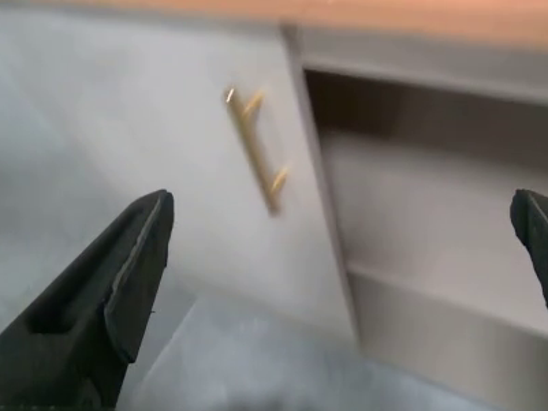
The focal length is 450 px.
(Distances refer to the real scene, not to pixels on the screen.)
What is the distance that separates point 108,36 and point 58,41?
8.5cm

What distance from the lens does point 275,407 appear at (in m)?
0.878

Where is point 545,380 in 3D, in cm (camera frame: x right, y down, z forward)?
(44.3, 28.6, 68.7)

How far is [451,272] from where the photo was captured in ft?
1.761

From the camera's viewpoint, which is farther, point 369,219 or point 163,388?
point 163,388

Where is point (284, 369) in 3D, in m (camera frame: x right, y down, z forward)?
(0.024, 0.339, 0.922)

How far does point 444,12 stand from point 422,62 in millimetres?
50

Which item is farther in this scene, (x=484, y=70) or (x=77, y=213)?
(x=77, y=213)

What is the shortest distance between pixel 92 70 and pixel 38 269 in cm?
38.8

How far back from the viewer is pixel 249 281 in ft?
2.484

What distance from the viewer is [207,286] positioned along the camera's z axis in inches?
35.52

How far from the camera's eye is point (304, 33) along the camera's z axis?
0.309 metres

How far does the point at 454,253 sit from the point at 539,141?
0.715ft

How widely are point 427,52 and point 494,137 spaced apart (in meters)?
0.422

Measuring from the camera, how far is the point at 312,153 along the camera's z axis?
0.410 m

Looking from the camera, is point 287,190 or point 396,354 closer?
point 287,190

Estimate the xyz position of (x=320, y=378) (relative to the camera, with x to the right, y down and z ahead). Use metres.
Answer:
(0.094, 0.351, 0.895)

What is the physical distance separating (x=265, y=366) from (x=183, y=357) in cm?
18.6

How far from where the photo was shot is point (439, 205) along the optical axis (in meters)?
0.596

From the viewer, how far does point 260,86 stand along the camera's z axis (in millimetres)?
366

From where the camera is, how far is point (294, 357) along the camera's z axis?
3.065 feet

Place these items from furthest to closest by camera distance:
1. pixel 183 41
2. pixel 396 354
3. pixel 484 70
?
pixel 396 354
pixel 183 41
pixel 484 70

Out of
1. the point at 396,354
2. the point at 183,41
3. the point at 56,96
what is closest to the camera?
the point at 183,41
